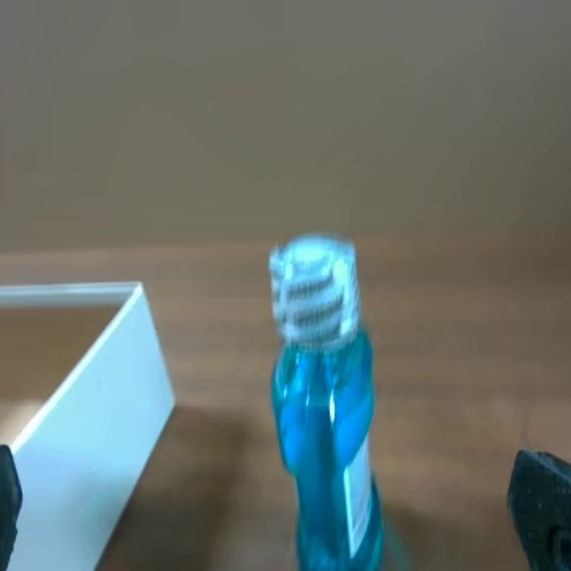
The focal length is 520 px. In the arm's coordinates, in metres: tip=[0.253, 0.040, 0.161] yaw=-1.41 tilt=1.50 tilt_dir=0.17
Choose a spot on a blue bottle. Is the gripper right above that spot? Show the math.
Blue bottle: pixel (322, 381)
Where the gripper would land: below the image
Offset right in the image ≈ 0.011 m
Offset up in the image ≈ 0.075 m
Image right, in the arm's axes = (cos(yaw), sin(yaw)) = (cos(-1.41), sin(-1.41)) = (0.160, -0.987)
Image up, in the arm's axes = (-sin(yaw), cos(yaw)) = (0.987, 0.160)
Move = offset right × image right + offset up × image up = 0.011 × (0.160, -0.987) + 0.075 × (0.987, 0.160) = (0.076, 0.001) m
Target = tip + move = (0.253, 0.040) + (0.076, 0.001) = (0.329, 0.041) m
Distance to move = √(0.076² + 0.001²) = 0.076 m
Lined up (within 0.02 m)? 0.076 ≥ 0.02, so no
